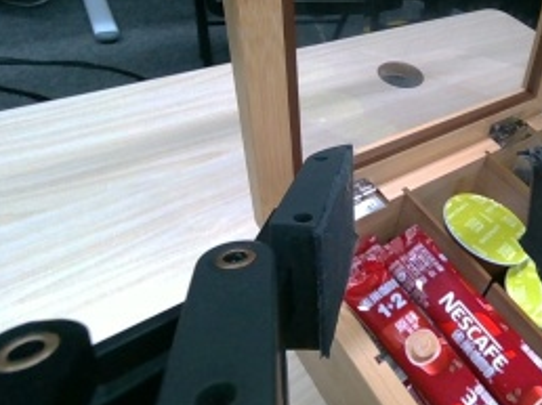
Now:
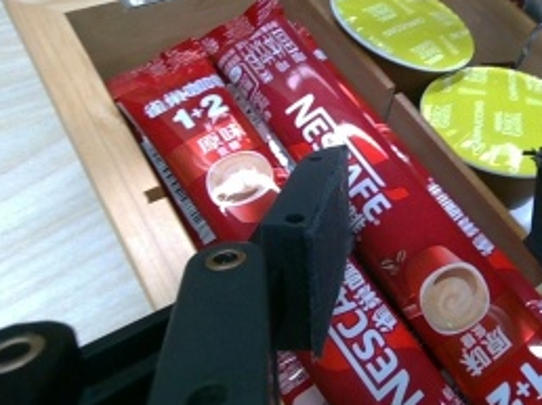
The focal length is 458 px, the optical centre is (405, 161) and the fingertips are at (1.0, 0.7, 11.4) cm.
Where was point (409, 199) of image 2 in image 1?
[516, 357]
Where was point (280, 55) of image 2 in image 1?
[429, 266]
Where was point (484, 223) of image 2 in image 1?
out of view
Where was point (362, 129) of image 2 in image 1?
[478, 309]
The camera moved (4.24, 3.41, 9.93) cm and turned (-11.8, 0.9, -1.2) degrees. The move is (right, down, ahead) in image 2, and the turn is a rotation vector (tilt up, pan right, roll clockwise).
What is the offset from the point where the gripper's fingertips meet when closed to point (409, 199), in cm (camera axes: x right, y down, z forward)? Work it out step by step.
Match in image 1: (516, 357)
Lens distortion: small
With the camera's turn undone = (516, 357) rotated by (11.8, -0.9, 1.2) degrees = (499, 255)
Disparity in x = 499 − 409 = 90 px
Pixels from centre = 499 − 405 = 94 px
Depth = (focal length × move right − pixels from centre × move ahead) / disparity = (458 × 4.24 − 94 × 9.93) / 90 = (1941.92 − 933.42) / 90 = 1008.5 / 90 = 11.2 cm
Right of the camera = (x − centre x) × depth / focal length = (409 − 405) × 11.2 / 458 = 0.1 cm
Down from the camera = (y − centre y) × depth / focal length = (199 − 161) × 11.2 / 458 = 0.9 cm
Offset = (right, down, depth) − fingertips = (0.1, 0.9, 11.2) − (1.0, 0.7, 11.4) = (-0.9, 0.2, -0.2) cm
Is that point where the fingertips would close? yes
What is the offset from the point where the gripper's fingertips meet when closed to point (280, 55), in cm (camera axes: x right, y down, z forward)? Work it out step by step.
Match in image 1: (429, 266)
Lens distortion: small
With the camera's turn undone = (429, 266) rotated by (11.8, -0.9, 1.2) degrees = (420, 170)
Disparity in x = 420 − 280 = 140 px
Pixels from centre = 420 − 405 = 15 px
Depth = (focal length × move right − pixels from centre × move ahead) / disparity = (458 × 4.24 − 15 × 9.93) / 140 = (1941.92 − 148.95) / 140 = 1792.97 / 140 = 12.8 cm
Right of the camera = (x − centre x) × depth / focal length = (280 − 405) × 12.8 / 458 = -3.5 cm
Down from the camera = (y − centre y) × depth / focal length = (55 − 161) × 12.8 / 458 = -3.0 cm
Offset = (right, down, depth) − fingertips = (-3.5, -3.0, 12.8) − (1.0, 0.7, 11.4) = (-4.5, -3.7, 1.4) cm
Is that point where the fingertips would close? no
